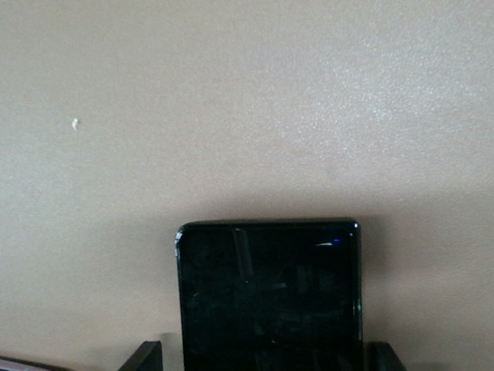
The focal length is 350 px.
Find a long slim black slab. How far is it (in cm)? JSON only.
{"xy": [268, 322], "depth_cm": 12.8}
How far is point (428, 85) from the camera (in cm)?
12.3
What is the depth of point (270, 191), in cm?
13.6
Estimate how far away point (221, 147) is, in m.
0.137
